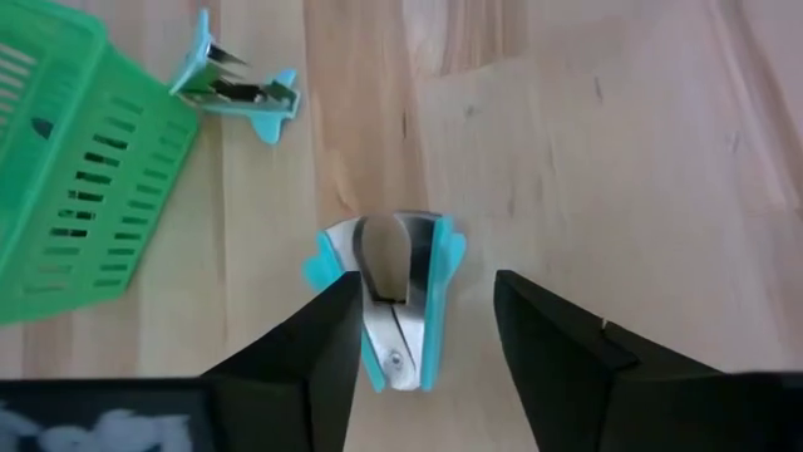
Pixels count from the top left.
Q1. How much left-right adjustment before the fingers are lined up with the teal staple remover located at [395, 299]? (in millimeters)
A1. 12 millimeters to the left

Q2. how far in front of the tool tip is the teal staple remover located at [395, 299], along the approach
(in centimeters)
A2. 1.4 centimeters

